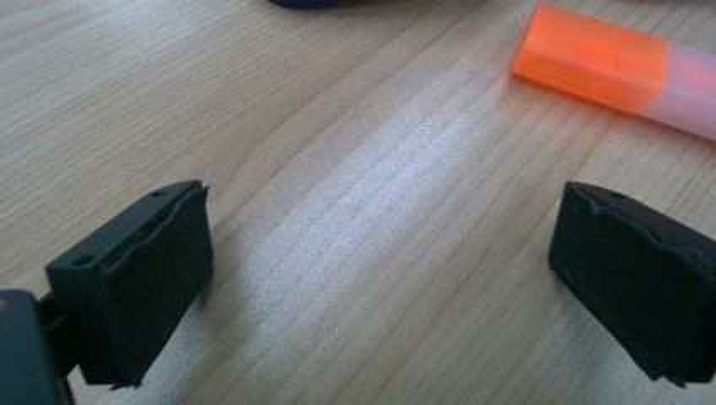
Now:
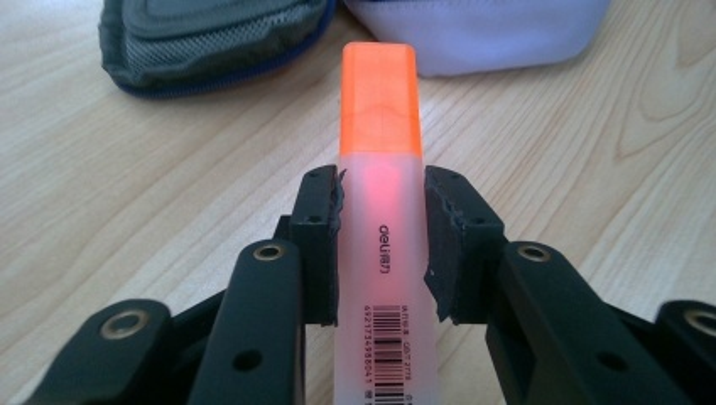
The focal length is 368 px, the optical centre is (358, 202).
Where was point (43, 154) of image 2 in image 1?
[185, 62]
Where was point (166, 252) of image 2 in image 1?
[339, 173]
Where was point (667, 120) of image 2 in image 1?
out of view
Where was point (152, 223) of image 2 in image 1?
[319, 141]
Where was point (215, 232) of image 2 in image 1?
[394, 153]
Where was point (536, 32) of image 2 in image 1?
out of view
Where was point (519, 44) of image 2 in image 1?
out of view
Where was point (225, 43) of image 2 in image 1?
out of view
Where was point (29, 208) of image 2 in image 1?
[176, 118]
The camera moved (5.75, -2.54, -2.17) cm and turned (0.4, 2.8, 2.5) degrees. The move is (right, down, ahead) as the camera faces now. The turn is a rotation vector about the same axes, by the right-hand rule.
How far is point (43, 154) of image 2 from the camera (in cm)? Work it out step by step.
In image 1: (185, 62)
Lens distortion: small
With the camera's turn undone = (185, 62) rotated by (-0.4, -2.8, -2.5) degrees = (157, 70)
Parallax in x = 157 - 43 = 114 px
Pixels from centre = 157 - 358 = -201 px
Depth = (focal length · move right - pixels from centre · move ahead) / parallax = (368 · 5.75 - (-201) · (-2.17)) / 114 = (2116 - 436.17) / 114 = 1679.83 / 114 = 14.7 cm
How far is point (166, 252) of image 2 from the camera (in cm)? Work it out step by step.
In image 1: (339, 173)
Lens distortion: small
With the camera's turn undone = (339, 173) rotated by (-0.4, -2.8, -2.5) degrees = (320, 177)
Parallax in x = 320 - 166 = 154 px
Pixels from centre = 320 - 358 = -38 px
Depth = (focal length · move right - pixels from centre · move ahead) / parallax = (368 · 5.75 - (-38) · (-2.17)) / 154 = (2116 - 82.46) / 154 = 2033.54 / 154 = 13.2 cm
